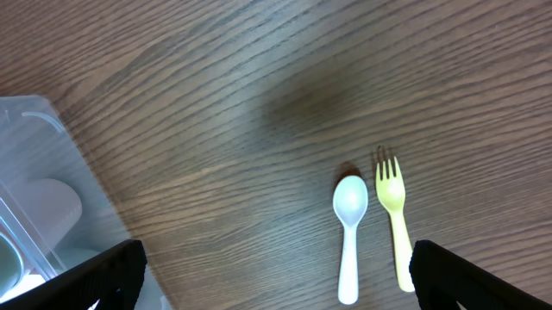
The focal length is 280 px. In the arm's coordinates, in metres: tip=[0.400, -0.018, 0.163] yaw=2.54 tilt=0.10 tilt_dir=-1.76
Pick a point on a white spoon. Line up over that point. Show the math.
White spoon: pixel (351, 190)
Spot straight below the gripper: (282, 130)
Gap right in the image ≈ 0.065 m
Gap up in the image ≈ -0.054 m
Image right, in the arm's axes = (cos(yaw), sin(yaw)) = (cos(2.54), sin(2.54)) = (-0.824, 0.566)
Image up, in the arm's axes = (-sin(yaw), cos(yaw)) = (-0.566, -0.824)
Move = gap right · image right + gap up · image up = 0.065 · (-0.824, 0.566) + (-0.054) · (-0.566, -0.824) = (-0.023, 0.081) m
Goal = tip + move = (0.400, -0.018) + (-0.023, 0.081) = (0.377, 0.063) m
Length of the move = √((-0.023)² + 0.081²) = 0.084 m
Lined up before the move (within 0.02 m)? 0.084 ≥ 0.02, so no
